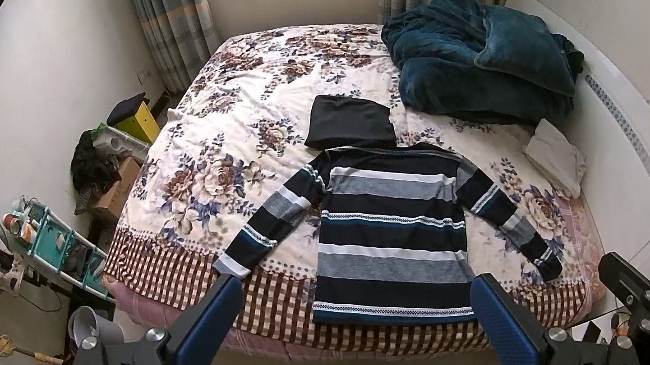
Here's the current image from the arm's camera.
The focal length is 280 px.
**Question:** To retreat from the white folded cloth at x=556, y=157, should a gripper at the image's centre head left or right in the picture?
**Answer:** Left

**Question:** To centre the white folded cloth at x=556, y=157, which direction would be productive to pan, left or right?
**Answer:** Right

